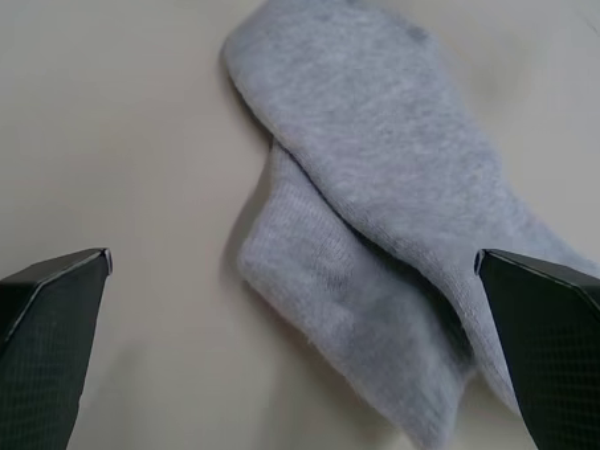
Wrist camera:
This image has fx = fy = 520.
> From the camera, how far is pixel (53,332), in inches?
2.9 in.
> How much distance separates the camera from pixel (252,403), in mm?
118 mm.
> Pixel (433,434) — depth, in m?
0.115 m.
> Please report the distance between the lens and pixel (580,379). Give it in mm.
72 mm.
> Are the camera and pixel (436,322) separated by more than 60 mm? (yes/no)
Yes.
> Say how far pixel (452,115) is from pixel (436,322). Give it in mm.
88 mm.
